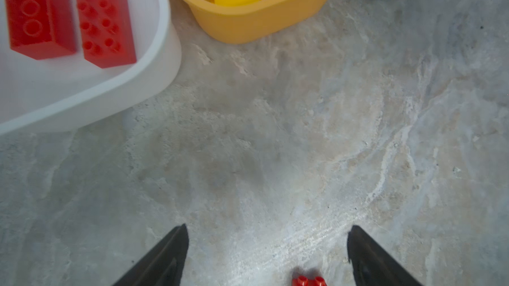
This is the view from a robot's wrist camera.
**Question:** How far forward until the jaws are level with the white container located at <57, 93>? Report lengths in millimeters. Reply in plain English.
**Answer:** 105 millimeters forward.

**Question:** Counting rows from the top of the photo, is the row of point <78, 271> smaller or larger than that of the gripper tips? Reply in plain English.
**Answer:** The row number is larger for point <78, 271>.

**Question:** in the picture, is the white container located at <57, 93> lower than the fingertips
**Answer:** No.

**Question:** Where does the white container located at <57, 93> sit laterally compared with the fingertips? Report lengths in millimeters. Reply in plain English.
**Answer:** It's 185 millimeters to the left.

